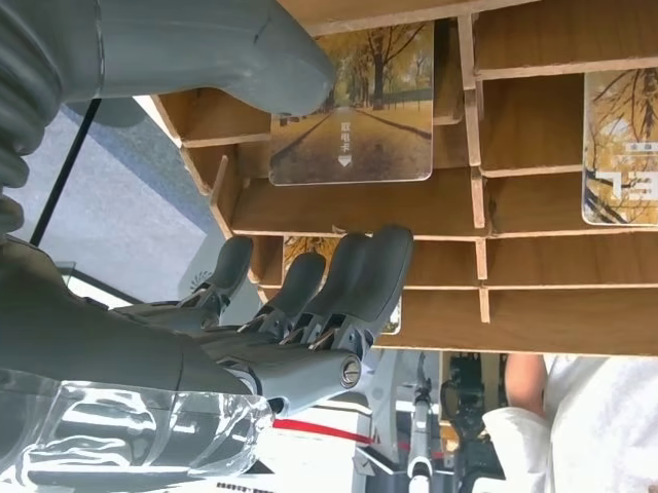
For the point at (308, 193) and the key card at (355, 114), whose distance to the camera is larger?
The point at (308, 193).
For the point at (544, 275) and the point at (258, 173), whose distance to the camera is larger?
The point at (258, 173).
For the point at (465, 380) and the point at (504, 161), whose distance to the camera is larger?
The point at (465, 380).
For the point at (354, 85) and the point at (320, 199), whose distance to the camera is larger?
The point at (320, 199).
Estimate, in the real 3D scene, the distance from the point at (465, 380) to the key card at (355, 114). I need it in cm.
212.3 cm.
